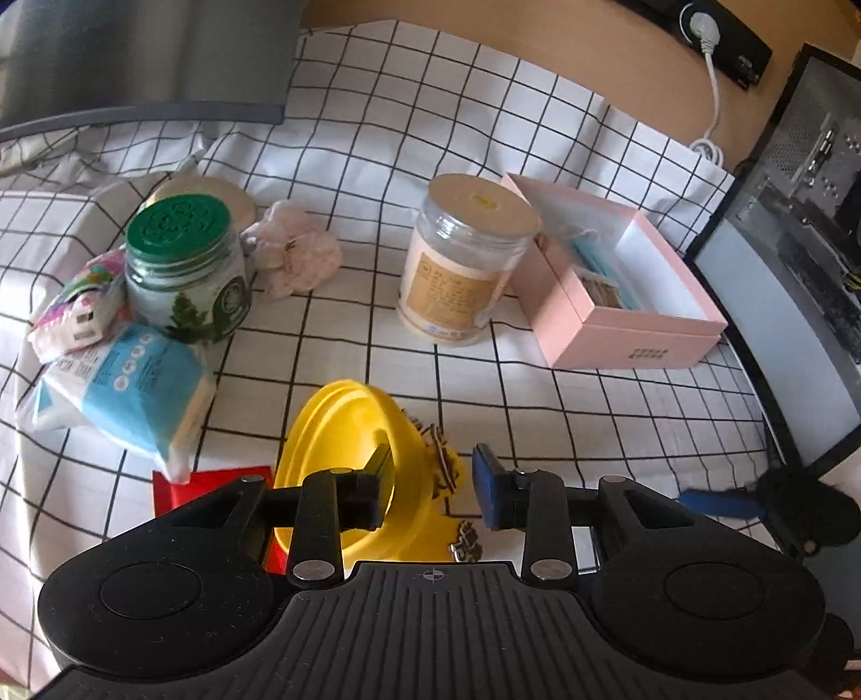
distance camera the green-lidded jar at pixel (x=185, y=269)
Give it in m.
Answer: It's about 0.18 m away.
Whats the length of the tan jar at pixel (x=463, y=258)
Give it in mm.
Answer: Around 117 mm, longest side.
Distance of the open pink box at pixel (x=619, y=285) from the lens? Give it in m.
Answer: About 0.40 m from the camera.
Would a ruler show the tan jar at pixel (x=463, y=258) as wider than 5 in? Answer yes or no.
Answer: No.
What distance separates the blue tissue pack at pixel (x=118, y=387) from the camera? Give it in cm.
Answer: Close to 16 cm.
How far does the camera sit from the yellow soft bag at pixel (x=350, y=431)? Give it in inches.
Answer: Its depth is about 7 in.
